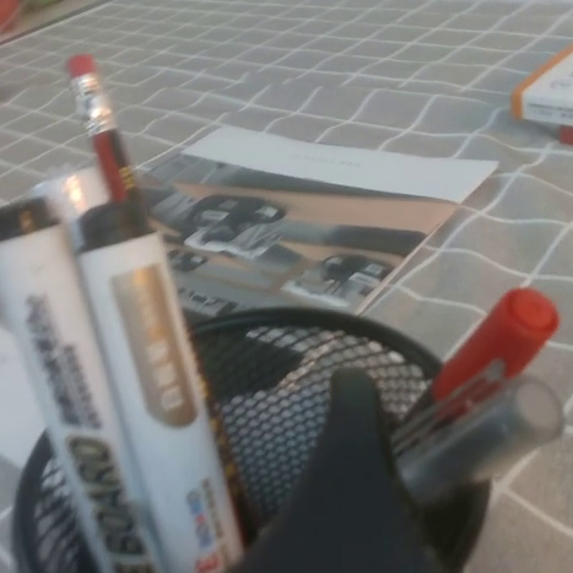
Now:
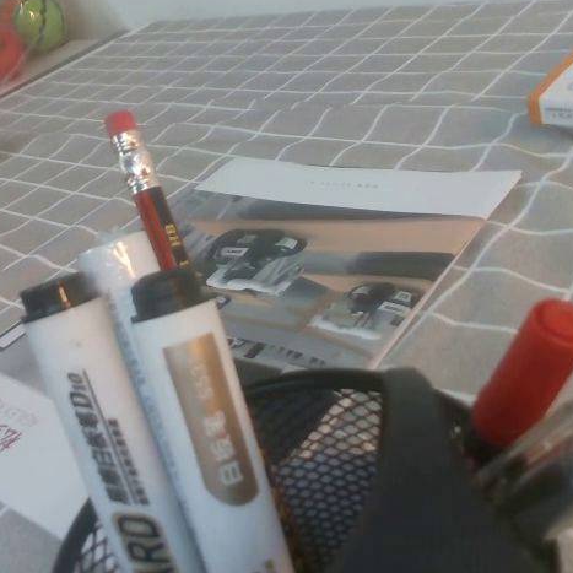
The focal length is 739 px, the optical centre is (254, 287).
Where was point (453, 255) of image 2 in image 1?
[425, 235]
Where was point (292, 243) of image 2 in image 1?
[272, 212]
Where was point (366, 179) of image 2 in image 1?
[349, 157]
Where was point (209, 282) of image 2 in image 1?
[187, 242]
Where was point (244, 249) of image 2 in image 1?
[225, 214]
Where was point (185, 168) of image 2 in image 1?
[173, 132]
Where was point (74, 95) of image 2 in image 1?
[67, 51]
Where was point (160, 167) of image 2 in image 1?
[147, 128]
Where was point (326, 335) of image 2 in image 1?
[297, 299]
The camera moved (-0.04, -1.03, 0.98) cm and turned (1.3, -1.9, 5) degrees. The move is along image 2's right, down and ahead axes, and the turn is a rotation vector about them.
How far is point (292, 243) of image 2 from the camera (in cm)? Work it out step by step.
Same point in image 1: (272, 212)
Lens distortion: small
Corrected for the turn = (272, 212) rotated by (-1.3, 1.9, -5) degrees = (291, 226)
Parallax in y = 226 − 243 = -17 px
Pixels from centre = 226 − 287 = -61 px
Depth = (focal length × move down − pixels from centre × move ahead) / parallax = (739 × (-1.03) − (-61) × 0.98) / (-17) = (-761.17 − (-59.78)) / (-17) = -701.39 / (-17) = 41.3 cm
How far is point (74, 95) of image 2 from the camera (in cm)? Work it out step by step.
Same point in image 1: (67, 51)
Lens distortion: small
Corrected for the turn = (67, 51) rotated by (-1.3, 1.9, -5) degrees = (75, 87)
Parallax in y = 87 − 95 = -8 px, too small to triangulate
Depth ≈ 79.4 cm
